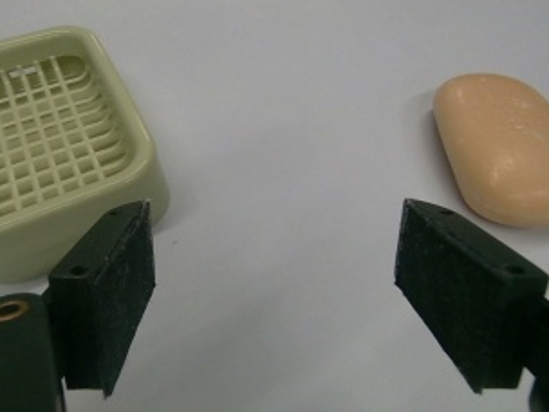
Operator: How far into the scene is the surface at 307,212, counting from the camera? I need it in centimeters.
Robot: 18.2 cm
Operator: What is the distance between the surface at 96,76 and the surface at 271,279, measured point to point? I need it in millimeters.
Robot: 131 mm
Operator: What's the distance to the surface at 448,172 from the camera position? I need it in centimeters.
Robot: 20.4 cm
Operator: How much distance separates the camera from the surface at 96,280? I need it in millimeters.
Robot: 66 mm
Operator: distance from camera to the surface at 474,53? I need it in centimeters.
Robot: 26.8 cm
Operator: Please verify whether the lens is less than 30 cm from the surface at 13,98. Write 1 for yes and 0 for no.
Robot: 1
